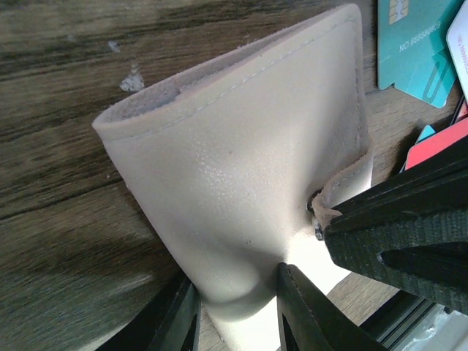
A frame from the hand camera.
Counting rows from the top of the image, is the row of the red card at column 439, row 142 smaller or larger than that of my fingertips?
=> smaller
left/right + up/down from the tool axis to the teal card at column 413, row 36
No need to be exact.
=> 70mm right, 75mm up
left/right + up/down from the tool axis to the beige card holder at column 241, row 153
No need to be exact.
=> 1mm right, 47mm up
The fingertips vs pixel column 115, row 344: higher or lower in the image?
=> higher
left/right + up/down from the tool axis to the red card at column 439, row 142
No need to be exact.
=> 109mm right, 24mm up
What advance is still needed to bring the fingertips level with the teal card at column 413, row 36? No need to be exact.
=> 54mm
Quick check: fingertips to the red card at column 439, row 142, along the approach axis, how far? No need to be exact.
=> 75mm
